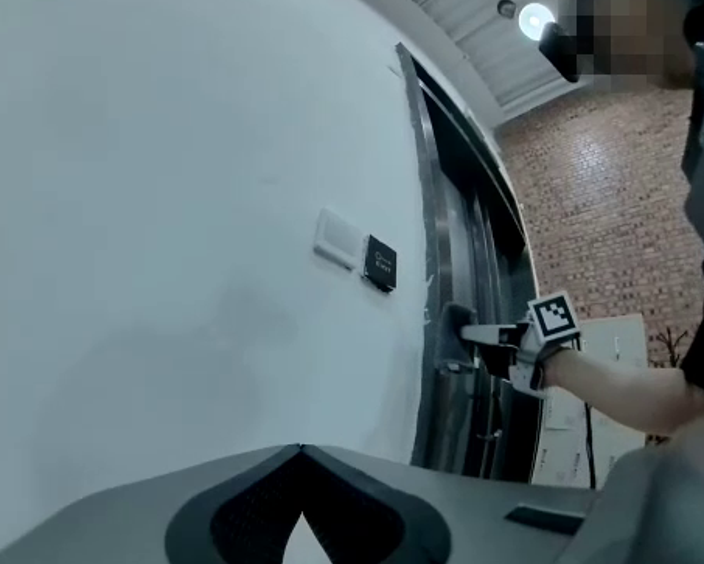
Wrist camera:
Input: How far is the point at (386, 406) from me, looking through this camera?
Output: The camera is 37.5 centimeters from the point at (386, 406).
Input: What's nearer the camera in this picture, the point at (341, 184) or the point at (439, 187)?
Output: The nearer one is the point at (341, 184).
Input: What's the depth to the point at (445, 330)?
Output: I'd estimate 40.3 centimeters.
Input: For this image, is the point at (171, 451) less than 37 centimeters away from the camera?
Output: Yes
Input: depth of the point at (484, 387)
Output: 110.0 centimeters.
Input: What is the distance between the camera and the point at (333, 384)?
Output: 31.5 centimeters.
